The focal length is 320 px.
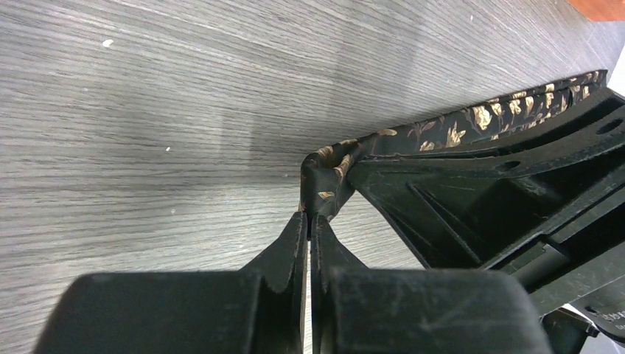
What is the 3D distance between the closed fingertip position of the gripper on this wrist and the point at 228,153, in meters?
0.051

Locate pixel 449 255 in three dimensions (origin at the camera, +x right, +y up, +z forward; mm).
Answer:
(67, -37, 155)

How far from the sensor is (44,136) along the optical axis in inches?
4.40

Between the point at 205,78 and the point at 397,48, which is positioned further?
the point at 397,48

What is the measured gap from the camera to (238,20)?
0.465ft

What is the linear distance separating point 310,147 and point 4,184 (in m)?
0.135

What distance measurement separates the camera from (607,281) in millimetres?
111

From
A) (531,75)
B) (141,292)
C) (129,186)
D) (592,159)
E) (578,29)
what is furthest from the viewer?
(578,29)

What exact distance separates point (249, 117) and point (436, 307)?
0.143 meters

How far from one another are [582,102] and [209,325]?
17.2cm

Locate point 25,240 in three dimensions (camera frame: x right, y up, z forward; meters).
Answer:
(-0.107, -0.023, 0.117)

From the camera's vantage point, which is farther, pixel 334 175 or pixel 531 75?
pixel 531 75

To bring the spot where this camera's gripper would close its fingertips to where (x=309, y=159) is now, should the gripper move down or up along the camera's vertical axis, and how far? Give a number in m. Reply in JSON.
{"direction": "up", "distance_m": 0.027}

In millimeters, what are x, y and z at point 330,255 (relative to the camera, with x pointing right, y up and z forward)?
(5, -21, 89)

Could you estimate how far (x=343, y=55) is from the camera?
185 mm

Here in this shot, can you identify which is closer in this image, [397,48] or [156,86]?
[156,86]

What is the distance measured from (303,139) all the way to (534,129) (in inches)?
4.52

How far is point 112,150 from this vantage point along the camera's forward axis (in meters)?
0.126

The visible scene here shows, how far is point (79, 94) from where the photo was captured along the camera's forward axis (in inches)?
4.49

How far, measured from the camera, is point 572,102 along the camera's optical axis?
1.485 ft

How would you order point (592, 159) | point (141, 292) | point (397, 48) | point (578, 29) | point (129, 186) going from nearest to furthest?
point (141, 292) < point (592, 159) < point (129, 186) < point (397, 48) < point (578, 29)

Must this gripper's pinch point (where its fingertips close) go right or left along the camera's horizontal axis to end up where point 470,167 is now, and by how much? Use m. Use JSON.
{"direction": "right", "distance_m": 0.071}

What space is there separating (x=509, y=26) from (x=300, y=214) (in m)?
0.302

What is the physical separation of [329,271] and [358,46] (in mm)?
155

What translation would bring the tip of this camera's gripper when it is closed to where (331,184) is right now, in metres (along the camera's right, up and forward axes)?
(0.011, 0.015, -0.004)

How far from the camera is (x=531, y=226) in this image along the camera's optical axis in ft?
0.419
